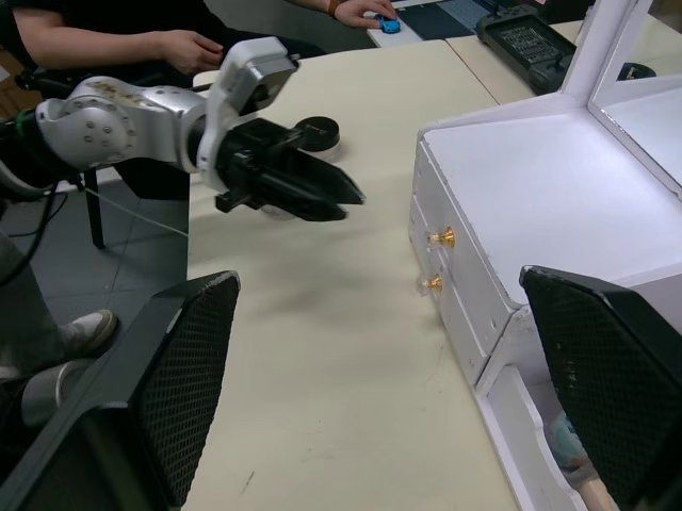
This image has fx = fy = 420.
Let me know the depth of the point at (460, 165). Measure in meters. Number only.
0.280

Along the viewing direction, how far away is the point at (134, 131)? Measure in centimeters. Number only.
32.4

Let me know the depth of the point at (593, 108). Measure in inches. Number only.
12.2

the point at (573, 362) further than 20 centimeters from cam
No

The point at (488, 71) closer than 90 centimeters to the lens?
Yes

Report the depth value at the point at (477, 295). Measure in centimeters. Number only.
25.2

